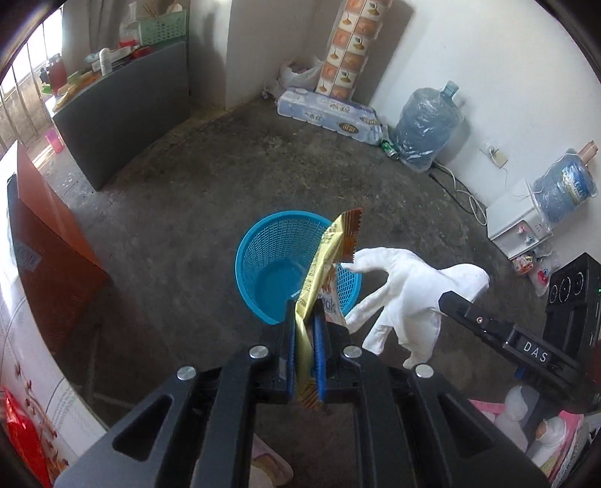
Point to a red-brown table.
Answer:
[49, 240]

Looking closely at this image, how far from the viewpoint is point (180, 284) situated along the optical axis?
580 millimetres

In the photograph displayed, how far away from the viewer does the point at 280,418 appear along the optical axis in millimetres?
500

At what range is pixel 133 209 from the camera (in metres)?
0.627

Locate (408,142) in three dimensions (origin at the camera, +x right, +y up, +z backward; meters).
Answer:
(0.505, 0.514, -0.906)

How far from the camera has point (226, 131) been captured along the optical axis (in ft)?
2.752

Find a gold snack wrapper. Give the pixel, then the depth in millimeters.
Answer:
[322, 258], 109 millimeters

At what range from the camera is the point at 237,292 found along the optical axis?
0.609 metres

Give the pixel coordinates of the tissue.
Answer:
[409,296]

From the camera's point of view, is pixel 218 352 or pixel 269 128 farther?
pixel 269 128

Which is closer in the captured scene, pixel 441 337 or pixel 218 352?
pixel 218 352

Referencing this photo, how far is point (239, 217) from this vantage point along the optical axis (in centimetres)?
69.8

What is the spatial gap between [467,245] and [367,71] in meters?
1.013

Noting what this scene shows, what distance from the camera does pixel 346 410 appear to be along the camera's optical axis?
0.541 m

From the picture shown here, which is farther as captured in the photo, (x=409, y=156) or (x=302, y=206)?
(x=409, y=156)

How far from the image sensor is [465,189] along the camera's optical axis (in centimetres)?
105.2

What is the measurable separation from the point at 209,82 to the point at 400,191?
3.234 feet

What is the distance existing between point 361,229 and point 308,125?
0.558 meters

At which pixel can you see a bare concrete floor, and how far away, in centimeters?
(224, 181), 73.9 centimeters

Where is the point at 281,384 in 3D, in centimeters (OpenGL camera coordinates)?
(-0.6, -4.2, -6.6)

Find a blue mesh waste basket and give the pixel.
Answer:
[278,251]

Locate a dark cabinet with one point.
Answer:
(124, 112)

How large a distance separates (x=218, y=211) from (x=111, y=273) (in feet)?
1.337
